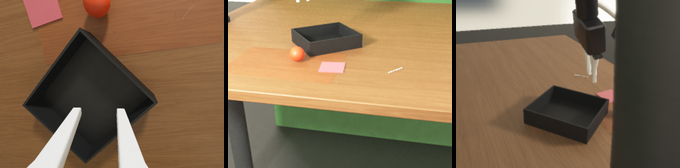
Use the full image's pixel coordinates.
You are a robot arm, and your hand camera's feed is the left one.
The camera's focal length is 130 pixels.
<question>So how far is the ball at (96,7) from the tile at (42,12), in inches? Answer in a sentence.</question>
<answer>The distance separating the ball at (96,7) and the tile at (42,12) is roughly 4.7 in.</answer>
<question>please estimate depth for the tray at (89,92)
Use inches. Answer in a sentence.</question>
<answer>Relative to the camera, the tray at (89,92) sits at a depth of 10.2 in.</answer>
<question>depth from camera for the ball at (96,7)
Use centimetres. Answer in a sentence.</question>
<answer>The estimated depth of the ball at (96,7) from the camera is 18.9 cm.</answer>
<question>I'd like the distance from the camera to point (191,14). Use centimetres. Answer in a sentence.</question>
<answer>From where the picture was taken, point (191,14) is about 20.2 cm away.</answer>
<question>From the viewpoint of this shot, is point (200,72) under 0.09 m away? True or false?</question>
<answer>False</answer>
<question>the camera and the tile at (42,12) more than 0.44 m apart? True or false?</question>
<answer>False</answer>
